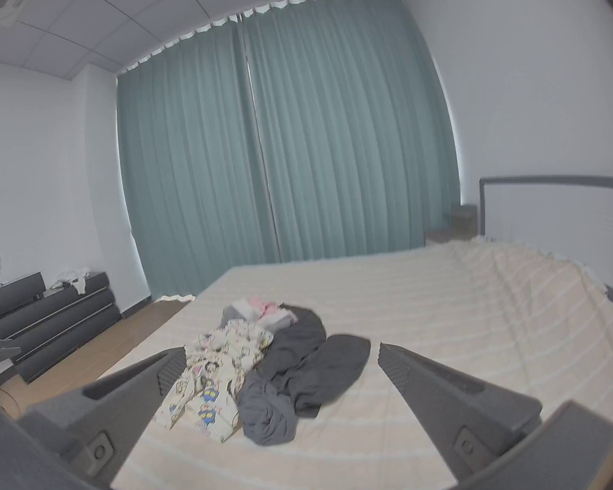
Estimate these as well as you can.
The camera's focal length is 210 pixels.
Depth comparison between the surface at x=300, y=75 and the surface at x=196, y=405: which is farther? the surface at x=300, y=75
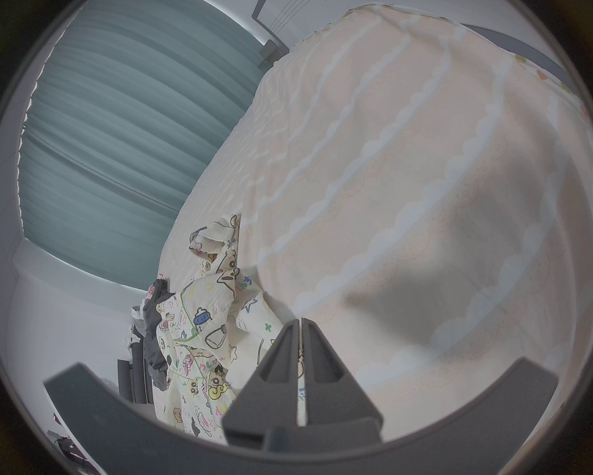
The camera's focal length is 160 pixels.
Depth comparison between the surface at x=161, y=292 and the surface at x=422, y=247: which is farther? the surface at x=161, y=292
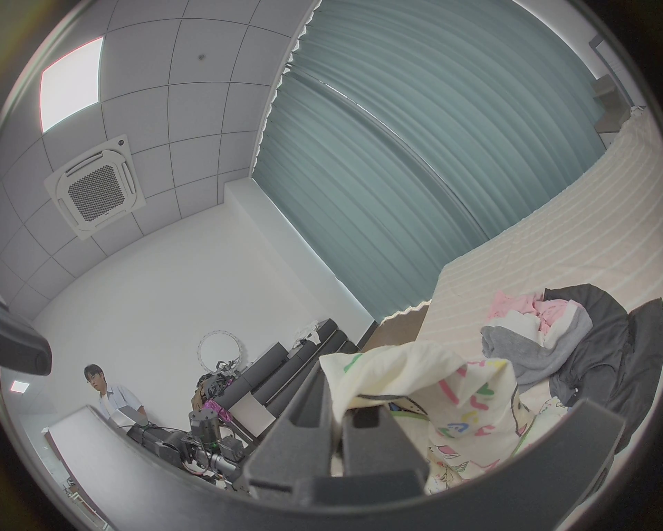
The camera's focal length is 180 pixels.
Depth comparison between the surface at x=311, y=147 and the surface at x=416, y=223: which is farther? the surface at x=311, y=147
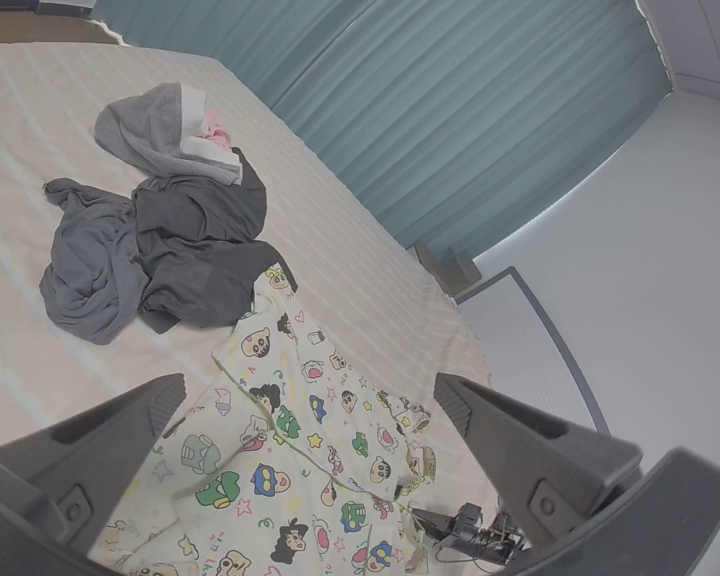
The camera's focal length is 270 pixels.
Depth comparison between the surface at x=101, y=308 and the surface at x=237, y=172: which is farther? the surface at x=237, y=172
